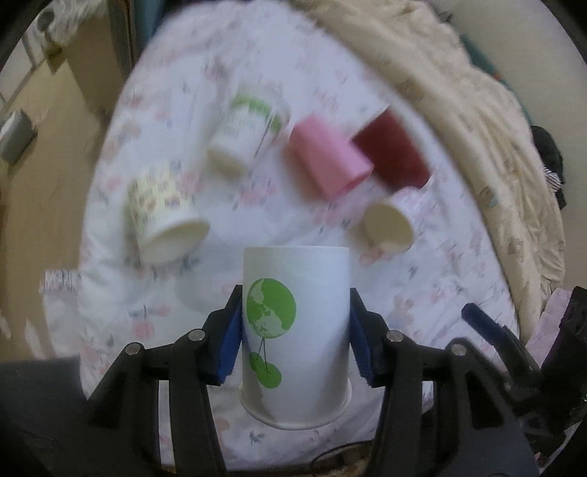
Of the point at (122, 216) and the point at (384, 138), the point at (384, 138) is higher.
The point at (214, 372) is 14.8 cm above the bed.
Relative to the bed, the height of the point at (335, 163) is 4.8 cm.
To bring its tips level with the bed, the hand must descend 9.6 cm.
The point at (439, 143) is 1.7 cm above the bed.
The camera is 22.5 cm above the bed.
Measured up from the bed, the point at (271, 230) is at 0.0 cm.
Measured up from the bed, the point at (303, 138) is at 3.3 cm.
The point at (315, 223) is 0.0 cm above the bed.
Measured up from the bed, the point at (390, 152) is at 4.7 cm.
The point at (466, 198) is 1.8 cm above the bed.
